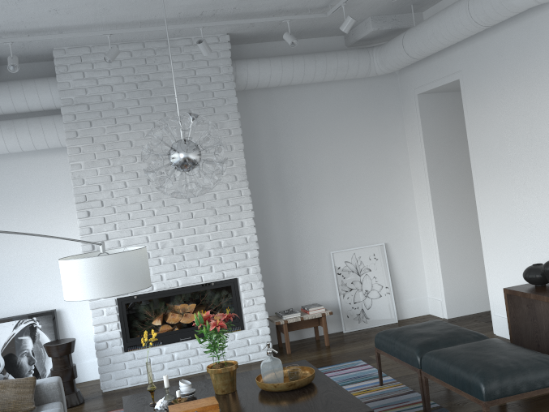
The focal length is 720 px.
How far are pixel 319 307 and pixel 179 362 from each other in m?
1.51

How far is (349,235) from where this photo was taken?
7.92 metres

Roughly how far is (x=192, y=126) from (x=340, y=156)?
3.43m

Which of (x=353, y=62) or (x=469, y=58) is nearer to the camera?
(x=469, y=58)

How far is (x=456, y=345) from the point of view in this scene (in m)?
4.77

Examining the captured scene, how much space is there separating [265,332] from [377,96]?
115 inches

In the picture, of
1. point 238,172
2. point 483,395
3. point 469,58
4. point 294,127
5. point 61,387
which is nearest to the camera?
point 483,395

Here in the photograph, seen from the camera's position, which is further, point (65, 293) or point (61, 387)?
point (61, 387)

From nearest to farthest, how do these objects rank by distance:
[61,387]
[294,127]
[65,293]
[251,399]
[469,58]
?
[65,293] < [251,399] < [61,387] < [469,58] < [294,127]

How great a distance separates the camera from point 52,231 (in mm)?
7195

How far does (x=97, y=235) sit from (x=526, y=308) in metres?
3.82

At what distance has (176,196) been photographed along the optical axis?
456 cm

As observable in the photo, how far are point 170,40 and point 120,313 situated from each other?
264cm

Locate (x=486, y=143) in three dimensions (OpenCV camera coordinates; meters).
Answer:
(1.92, -0.56, 6.45)

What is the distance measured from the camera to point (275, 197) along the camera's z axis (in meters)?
7.73

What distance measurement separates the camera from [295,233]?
7780 millimetres

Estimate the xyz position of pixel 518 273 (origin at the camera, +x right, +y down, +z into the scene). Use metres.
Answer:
(2.13, 0.59, 6.26)

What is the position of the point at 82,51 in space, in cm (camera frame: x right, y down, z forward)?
(-179, -144, 669)

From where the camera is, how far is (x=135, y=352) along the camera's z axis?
22.3 ft

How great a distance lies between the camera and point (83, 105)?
669cm

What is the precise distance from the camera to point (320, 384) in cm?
454

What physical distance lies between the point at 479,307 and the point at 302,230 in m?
2.11

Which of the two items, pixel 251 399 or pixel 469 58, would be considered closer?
pixel 251 399
